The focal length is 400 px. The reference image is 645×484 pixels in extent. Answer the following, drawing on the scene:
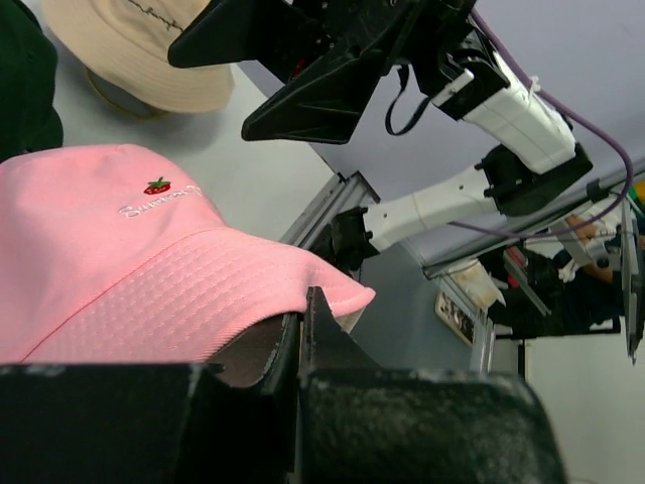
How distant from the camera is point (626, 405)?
7.963 ft

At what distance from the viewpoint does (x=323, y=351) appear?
3.30 inches

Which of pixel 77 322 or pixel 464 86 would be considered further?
pixel 464 86

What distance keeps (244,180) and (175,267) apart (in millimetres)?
610

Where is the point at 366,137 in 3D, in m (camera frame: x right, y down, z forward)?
(0.105, -0.250, 0.909)

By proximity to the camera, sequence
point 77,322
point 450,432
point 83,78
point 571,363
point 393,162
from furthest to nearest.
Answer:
point 571,363 > point 393,162 > point 83,78 > point 77,322 > point 450,432

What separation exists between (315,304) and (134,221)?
81 mm

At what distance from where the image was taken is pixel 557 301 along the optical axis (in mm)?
1573

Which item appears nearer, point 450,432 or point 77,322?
point 450,432

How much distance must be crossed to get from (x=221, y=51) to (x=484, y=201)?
400 millimetres

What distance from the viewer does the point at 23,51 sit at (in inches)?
11.78

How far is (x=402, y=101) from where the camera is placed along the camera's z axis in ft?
2.71

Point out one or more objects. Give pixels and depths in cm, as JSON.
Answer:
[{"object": "brim", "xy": [151, 292], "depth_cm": 12.2}]

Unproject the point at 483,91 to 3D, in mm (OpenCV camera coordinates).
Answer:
(149, -142, 361)

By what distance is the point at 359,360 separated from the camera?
0.08 metres

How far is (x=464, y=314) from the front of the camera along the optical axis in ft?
3.33

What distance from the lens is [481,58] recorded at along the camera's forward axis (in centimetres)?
34.1

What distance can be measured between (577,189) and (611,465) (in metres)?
2.43
